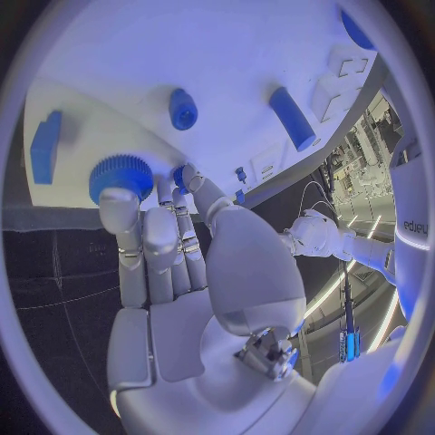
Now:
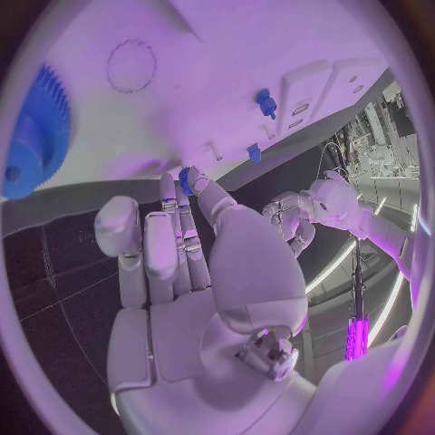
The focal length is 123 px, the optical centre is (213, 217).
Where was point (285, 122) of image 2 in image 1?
[259, 177]
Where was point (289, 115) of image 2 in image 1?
[260, 173]
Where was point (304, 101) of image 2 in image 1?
[269, 165]
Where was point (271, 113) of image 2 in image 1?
[243, 180]
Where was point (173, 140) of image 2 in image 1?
[189, 194]
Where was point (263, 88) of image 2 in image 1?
[238, 167]
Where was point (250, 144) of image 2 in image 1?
[236, 190]
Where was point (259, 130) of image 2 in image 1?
[241, 183]
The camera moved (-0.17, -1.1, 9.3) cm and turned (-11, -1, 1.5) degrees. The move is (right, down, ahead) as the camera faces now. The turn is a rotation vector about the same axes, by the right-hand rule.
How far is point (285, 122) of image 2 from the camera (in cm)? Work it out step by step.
Match in image 1: (259, 177)
Lens distortion: too large to triangulate
Depth by eye ≈ 13.4 cm
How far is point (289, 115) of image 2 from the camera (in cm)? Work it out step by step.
Match in image 1: (260, 173)
Lens distortion: too large to triangulate
Depth by eye ≈ 11.8 cm
